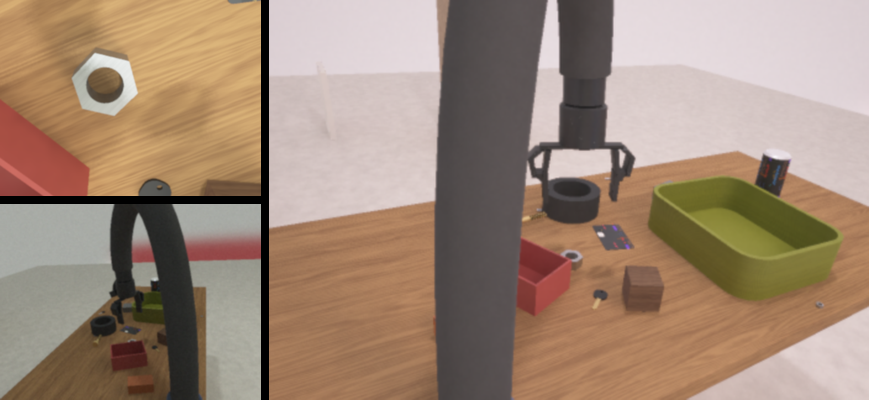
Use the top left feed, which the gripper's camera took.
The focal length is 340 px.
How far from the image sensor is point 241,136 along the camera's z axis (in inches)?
8.65

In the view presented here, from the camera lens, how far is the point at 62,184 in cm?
18.0

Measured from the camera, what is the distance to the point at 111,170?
8.74 inches

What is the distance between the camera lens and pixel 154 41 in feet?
0.64

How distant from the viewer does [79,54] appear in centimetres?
19.5

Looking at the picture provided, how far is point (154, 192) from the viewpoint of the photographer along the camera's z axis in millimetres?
226
